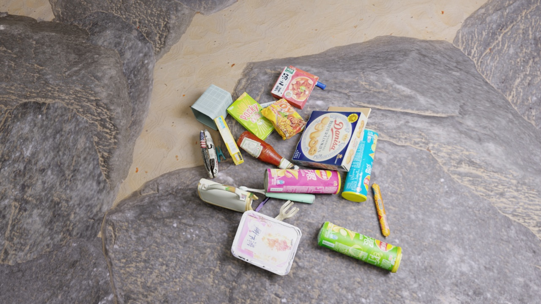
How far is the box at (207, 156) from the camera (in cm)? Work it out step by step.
Opposite edges: (203, 129), (214, 178)
Physical size across the line of sight ≈ 15.4 cm
Size in pixels = √((214 − 203)² + (178 − 129)²) = 50 px
Focal length ≈ 390 px
Distance from the camera = focal length × physical size ÷ size in pixels = 390 × 15.4 ÷ 50 = 120.1 cm
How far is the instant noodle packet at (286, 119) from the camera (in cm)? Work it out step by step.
Opposite edges: (271, 104), (297, 133)
Physical size across the line of sight ≈ 12.3 cm
Size in pixels = √((297 − 271)² + (133 − 104)²) = 39 px
Distance from the camera = focal length × physical size ÷ size in pixels = 390 × 12.3 ÷ 39 = 123.0 cm
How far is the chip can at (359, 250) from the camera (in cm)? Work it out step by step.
Opposite edges: (318, 232), (400, 261)
Physical size across the line of sight ≈ 23.5 cm
Size in pixels = √((400 − 318)² + (261 − 232)²) = 87 px
Distance from the camera = focal length × physical size ÷ size in pixels = 390 × 23.5 ÷ 87 = 105.3 cm
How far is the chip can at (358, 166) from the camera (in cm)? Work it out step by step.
Opposite edges: (372, 130), (352, 201)
Physical size across the line of sight ≈ 21.7 cm
Size in pixels = √((372 − 352)² + (201 − 130)²) = 74 px
Distance from the camera = focal length × physical size ÷ size in pixels = 390 × 21.7 ÷ 74 = 114.4 cm
